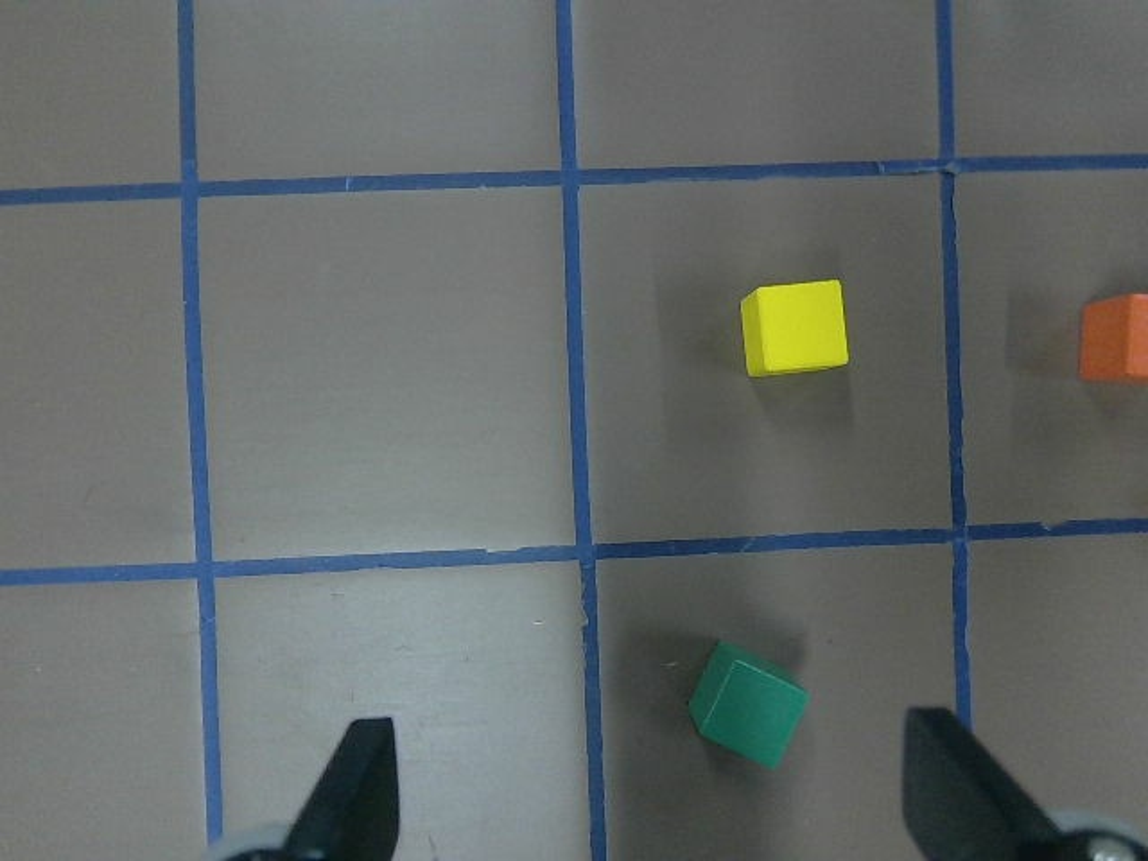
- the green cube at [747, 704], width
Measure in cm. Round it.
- 6 cm
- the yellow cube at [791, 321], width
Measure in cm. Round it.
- 6 cm
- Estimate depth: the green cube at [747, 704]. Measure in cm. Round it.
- 48 cm
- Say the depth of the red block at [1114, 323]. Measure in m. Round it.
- 0.51 m
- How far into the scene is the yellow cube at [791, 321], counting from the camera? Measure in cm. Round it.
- 48 cm
